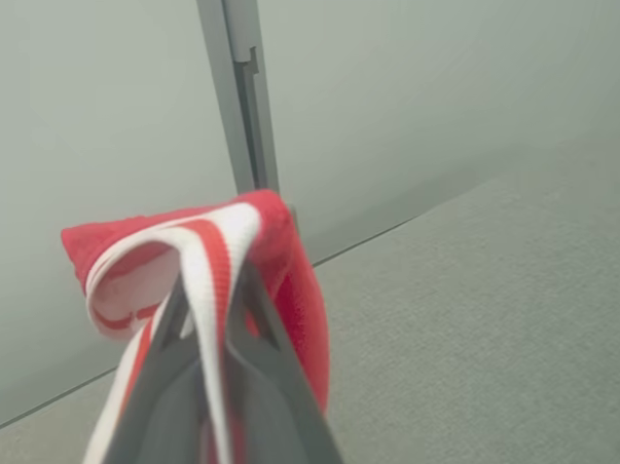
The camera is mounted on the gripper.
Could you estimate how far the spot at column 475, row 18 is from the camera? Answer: Approximately 752 millimetres.
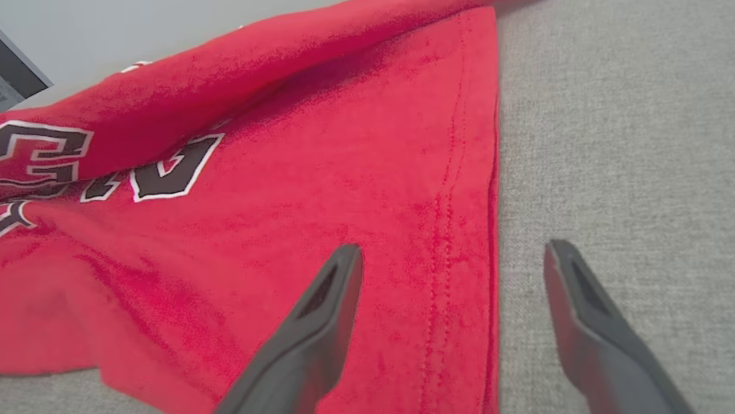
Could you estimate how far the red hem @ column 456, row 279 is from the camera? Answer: Approximately 124 millimetres.
